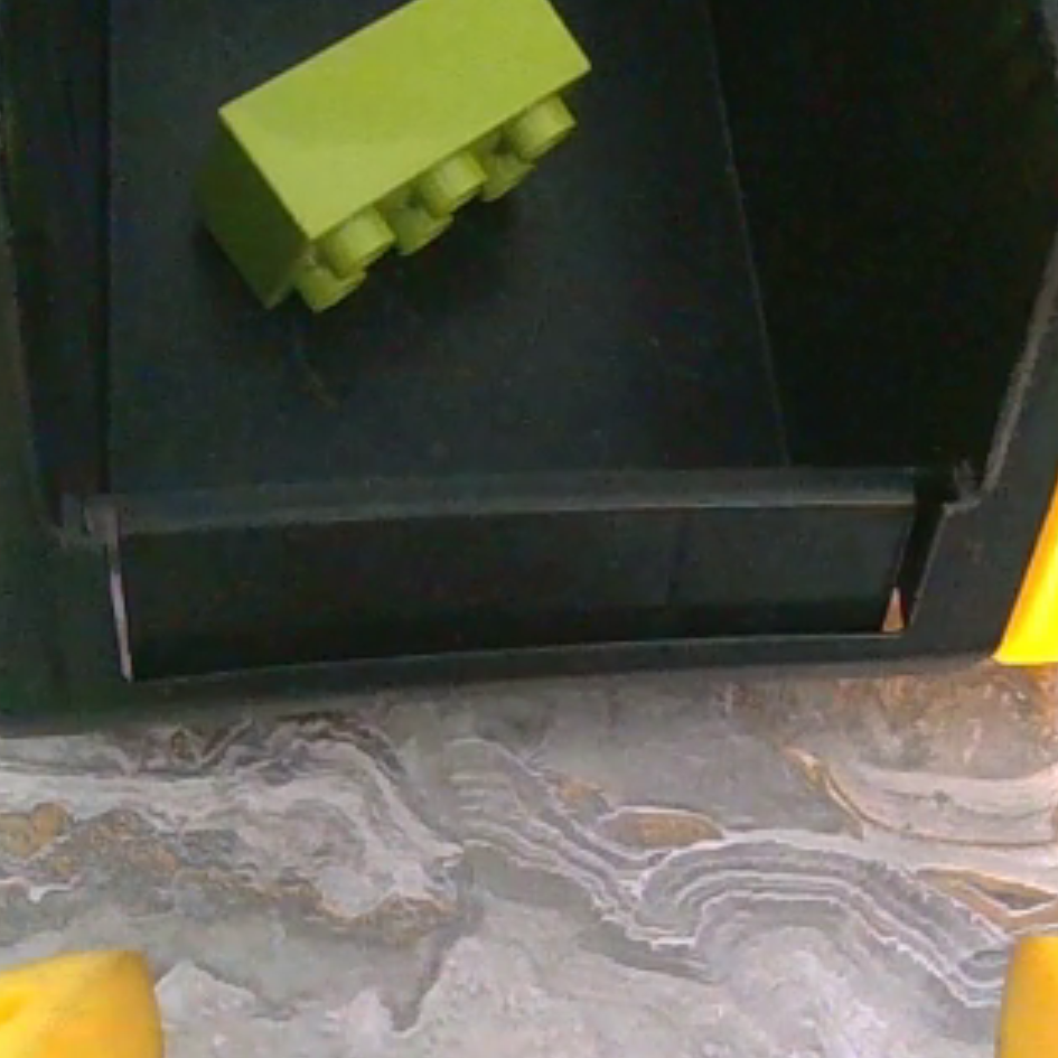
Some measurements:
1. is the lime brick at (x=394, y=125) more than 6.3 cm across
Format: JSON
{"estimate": false}
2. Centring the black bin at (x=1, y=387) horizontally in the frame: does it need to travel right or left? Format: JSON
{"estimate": "right"}
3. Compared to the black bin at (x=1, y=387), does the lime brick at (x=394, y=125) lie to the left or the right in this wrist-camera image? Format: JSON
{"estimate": "right"}
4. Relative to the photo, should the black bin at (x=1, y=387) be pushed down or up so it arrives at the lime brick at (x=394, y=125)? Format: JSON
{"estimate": "up"}
